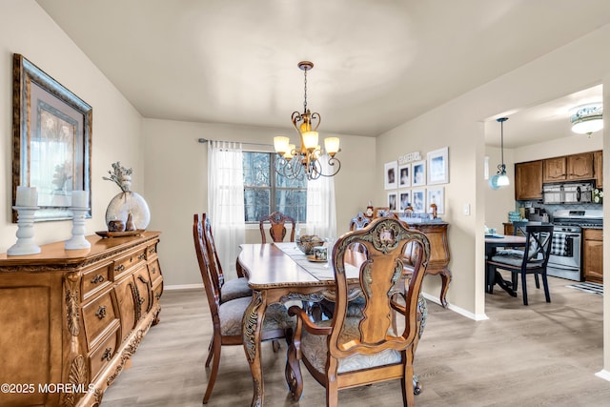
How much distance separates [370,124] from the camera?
4484 millimetres

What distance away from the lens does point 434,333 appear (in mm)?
2807

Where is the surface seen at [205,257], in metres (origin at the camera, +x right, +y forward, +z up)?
(-0.65, 1.89, -0.35)

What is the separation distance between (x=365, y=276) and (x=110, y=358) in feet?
5.61

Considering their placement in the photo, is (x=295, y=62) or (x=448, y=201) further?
(x=448, y=201)

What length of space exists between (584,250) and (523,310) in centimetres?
256

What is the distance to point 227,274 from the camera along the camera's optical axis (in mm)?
4305

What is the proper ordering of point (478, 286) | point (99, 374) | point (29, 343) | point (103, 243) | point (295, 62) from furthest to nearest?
1. point (478, 286)
2. point (295, 62)
3. point (103, 243)
4. point (99, 374)
5. point (29, 343)

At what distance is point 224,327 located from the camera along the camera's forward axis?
1.86m

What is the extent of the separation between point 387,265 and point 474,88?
9.01ft

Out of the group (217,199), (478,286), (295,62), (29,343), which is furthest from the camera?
(217,199)

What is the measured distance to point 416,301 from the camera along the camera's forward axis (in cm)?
148

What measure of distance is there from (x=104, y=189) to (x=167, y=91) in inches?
48.9

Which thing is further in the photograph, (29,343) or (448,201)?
(448,201)

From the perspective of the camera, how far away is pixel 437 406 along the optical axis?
176cm

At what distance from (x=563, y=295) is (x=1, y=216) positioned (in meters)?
5.85

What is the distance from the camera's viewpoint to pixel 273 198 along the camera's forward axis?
4762mm

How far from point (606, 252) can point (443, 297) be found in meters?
1.72

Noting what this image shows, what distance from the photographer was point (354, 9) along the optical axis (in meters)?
1.86

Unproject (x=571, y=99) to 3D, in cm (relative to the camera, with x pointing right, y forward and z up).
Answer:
(311, 340, 121)

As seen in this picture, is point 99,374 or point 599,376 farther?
point 599,376

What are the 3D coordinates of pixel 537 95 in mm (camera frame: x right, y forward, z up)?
(2015, 2527, 935)

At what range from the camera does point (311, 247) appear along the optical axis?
2.43m
